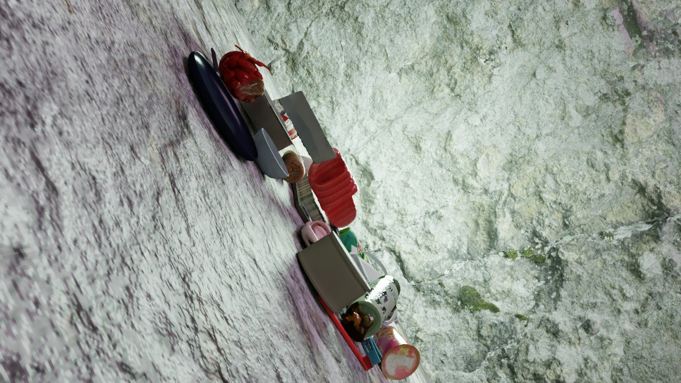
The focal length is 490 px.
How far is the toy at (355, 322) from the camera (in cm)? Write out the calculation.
Edge pixels: (341, 314), (364, 337)
True size ≈ 6.1 cm
Apparent size = sqrt((364 - 341)^2 + (337 - 314)^2) = 33 px
Depth = focal length * true size / apparent size = 490 * 6.1 / 33 = 90.6 cm
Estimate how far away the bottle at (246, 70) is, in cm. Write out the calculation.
Edge pixels: (220, 60), (263, 91)
True size ≈ 11.2 cm
Apparent size = sqrt((263 - 220)^2 + (91 - 60)^2) = 53 px
Depth = focal length * true size / apparent size = 490 * 11.2 / 53 = 103.5 cm
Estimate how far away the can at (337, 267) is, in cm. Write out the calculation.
Edge pixels: (314, 242), (352, 302)
True size ≈ 12.4 cm
Apparent size = sqrt((352 - 314)^2 + (302 - 242)^2) = 71 px
Depth = focal length * true size / apparent size = 490 * 12.4 / 71 = 85.6 cm
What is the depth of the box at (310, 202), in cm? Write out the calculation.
Edge pixels: (306, 175), (328, 224)
True size ≈ 13.6 cm
Apparent size = sqrt((328 - 306)^2 + (224 - 175)^2) = 54 px
Depth = focal length * true size / apparent size = 490 * 13.6 / 54 = 123.4 cm
